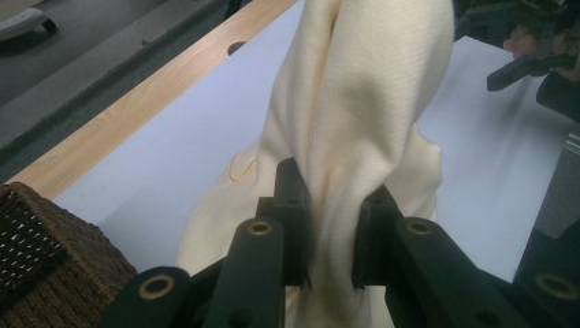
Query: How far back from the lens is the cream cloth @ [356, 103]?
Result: 7.6 cm or so.
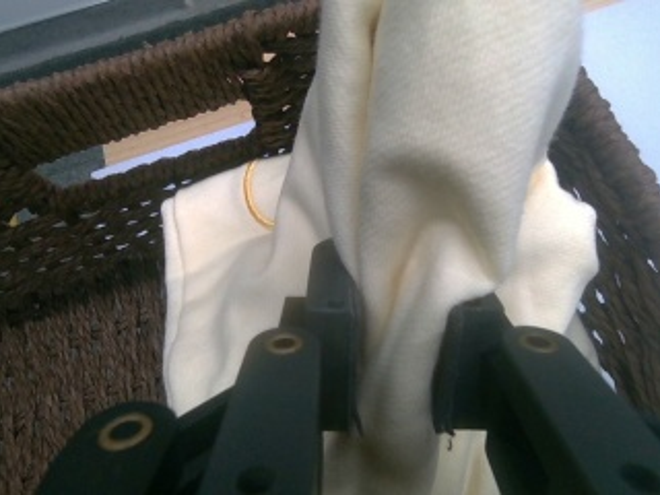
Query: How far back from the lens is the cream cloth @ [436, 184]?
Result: 7.6 cm or so.
